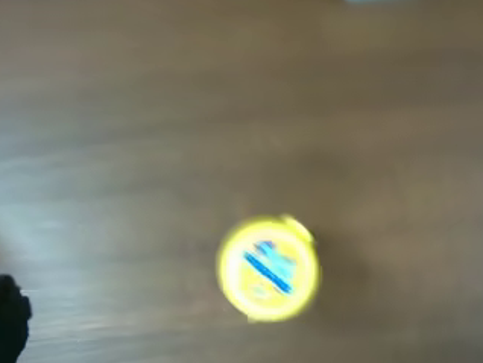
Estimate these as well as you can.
The yellow printed can is roughly 58 mm across.
Measured from the camera, the yellow printed can is 275 mm away.
